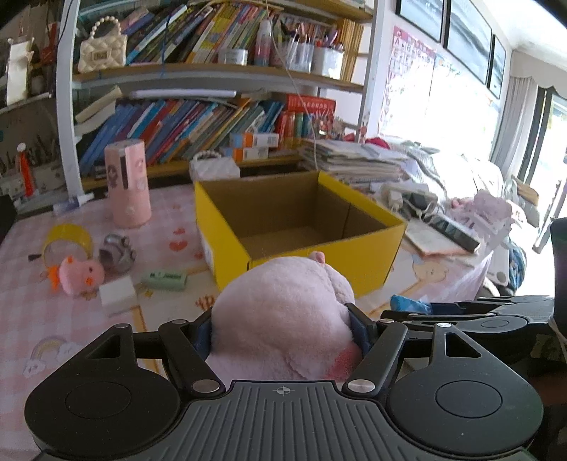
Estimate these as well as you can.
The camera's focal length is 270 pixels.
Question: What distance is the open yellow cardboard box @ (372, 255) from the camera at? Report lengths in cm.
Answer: 33.0 cm

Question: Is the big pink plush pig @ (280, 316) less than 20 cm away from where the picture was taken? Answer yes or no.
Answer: yes

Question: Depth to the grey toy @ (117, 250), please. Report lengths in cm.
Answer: 32.9 cm

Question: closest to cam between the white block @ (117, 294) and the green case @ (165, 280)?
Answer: the white block

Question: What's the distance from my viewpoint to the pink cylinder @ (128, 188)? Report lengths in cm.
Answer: 41.6 cm

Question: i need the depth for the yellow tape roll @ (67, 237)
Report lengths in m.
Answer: 0.291 m

